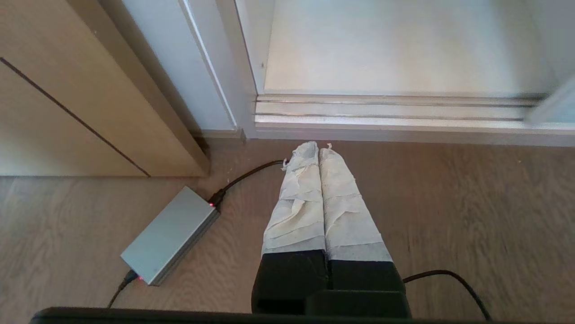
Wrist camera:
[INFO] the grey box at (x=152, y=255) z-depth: 649 millimeters.
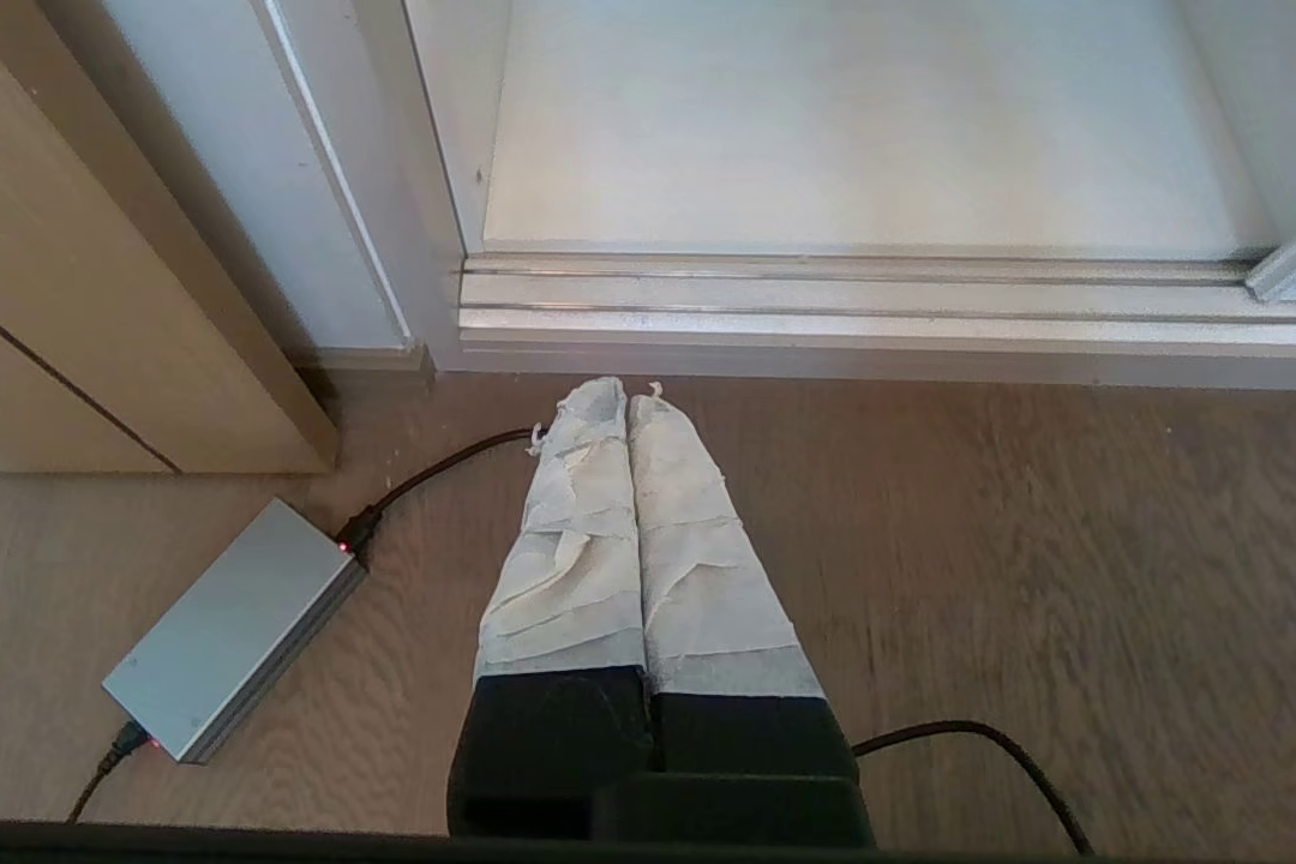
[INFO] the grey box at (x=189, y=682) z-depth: 652 millimeters.
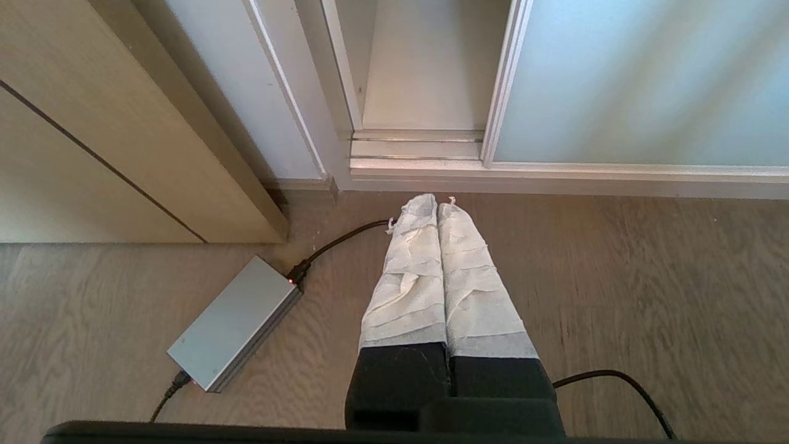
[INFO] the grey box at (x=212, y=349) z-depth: 652 millimeters.
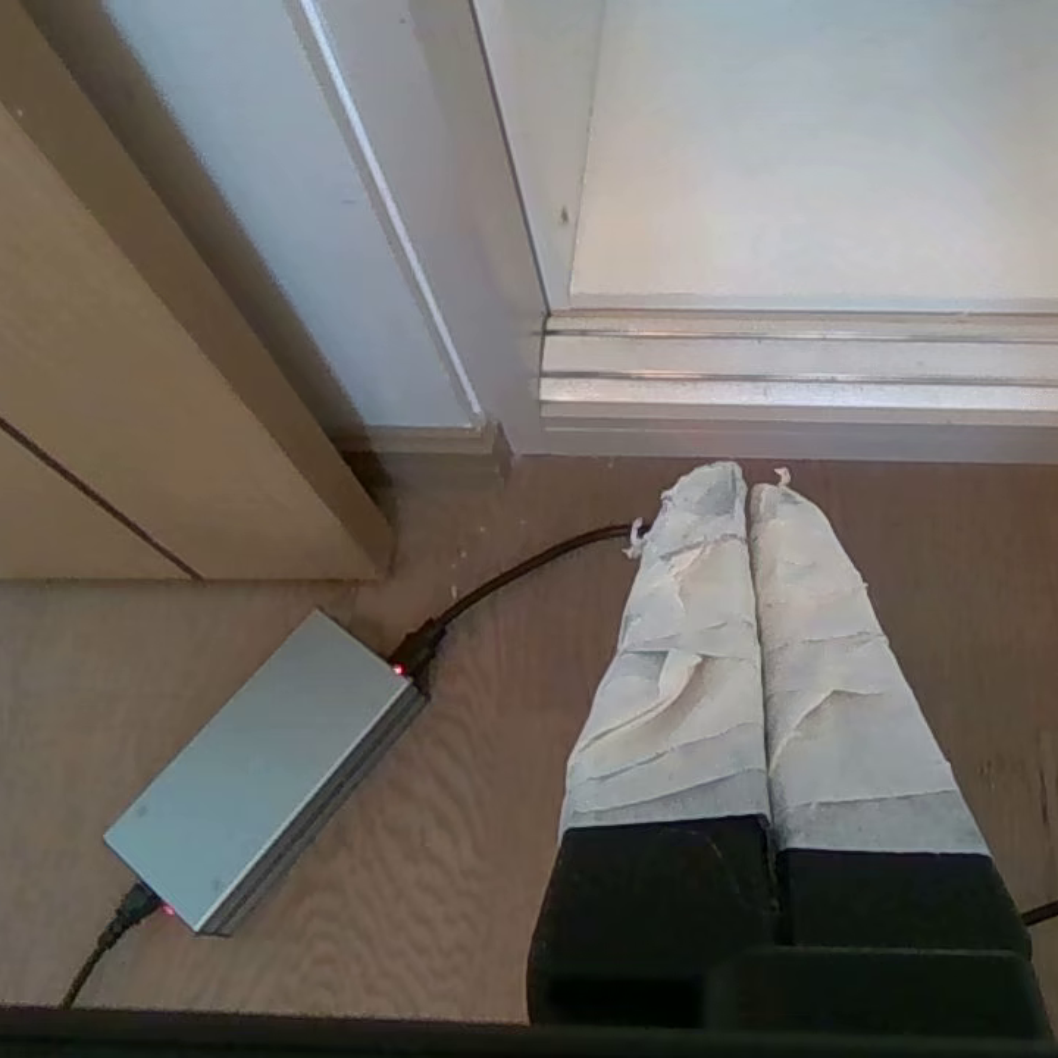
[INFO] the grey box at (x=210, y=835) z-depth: 652 millimeters.
